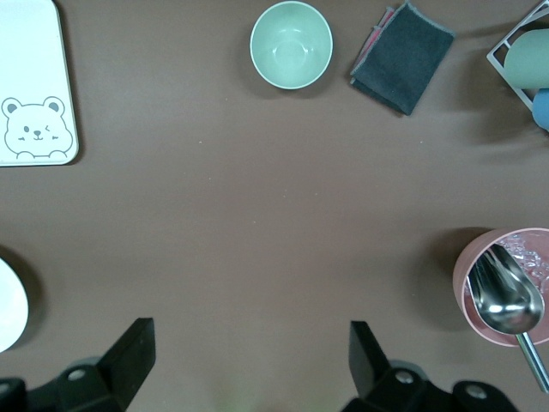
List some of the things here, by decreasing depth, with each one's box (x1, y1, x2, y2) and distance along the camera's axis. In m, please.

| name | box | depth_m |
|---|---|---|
| white bear cutting board | [0, 0, 78, 167] | 0.554 |
| pink bowl | [453, 227, 549, 347] | 0.545 |
| metal spoon | [468, 244, 549, 393] | 0.539 |
| white rack | [486, 0, 549, 111] | 0.522 |
| green bowl | [250, 1, 333, 89] | 0.521 |
| dark green cloth | [351, 2, 455, 115] | 0.519 |

